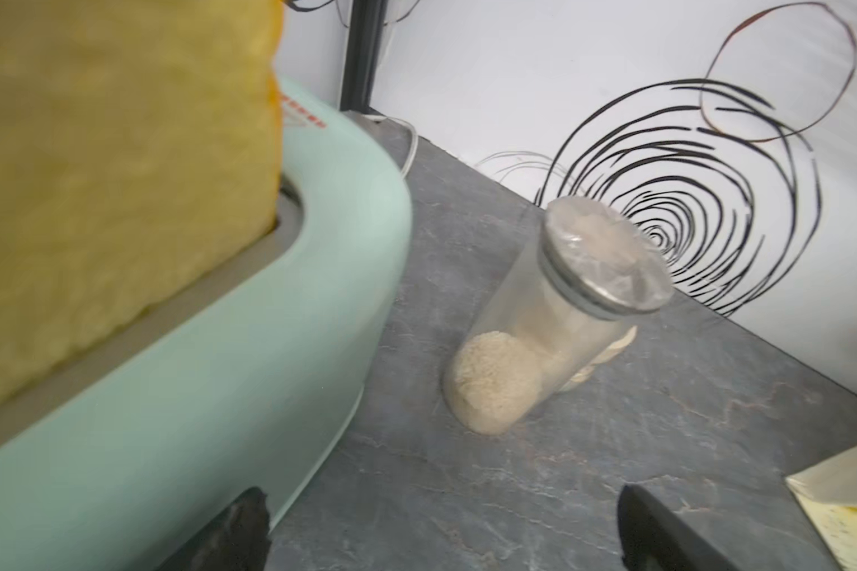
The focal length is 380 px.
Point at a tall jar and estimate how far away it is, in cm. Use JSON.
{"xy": [588, 275], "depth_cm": 16.1}
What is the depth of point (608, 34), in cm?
40.2
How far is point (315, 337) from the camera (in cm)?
10.2
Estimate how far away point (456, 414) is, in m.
0.27
